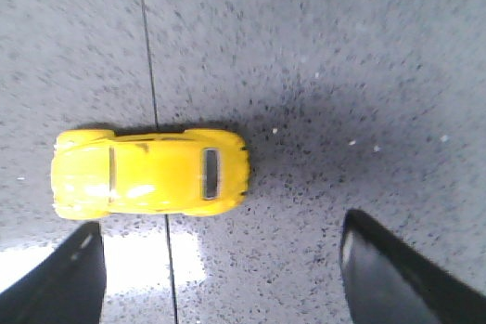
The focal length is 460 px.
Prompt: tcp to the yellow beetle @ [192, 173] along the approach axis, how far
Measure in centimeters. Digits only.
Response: 10.6

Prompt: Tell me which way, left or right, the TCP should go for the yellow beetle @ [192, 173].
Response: left

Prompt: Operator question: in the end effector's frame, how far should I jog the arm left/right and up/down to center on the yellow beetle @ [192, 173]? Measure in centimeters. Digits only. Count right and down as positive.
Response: -1.7, 3.1

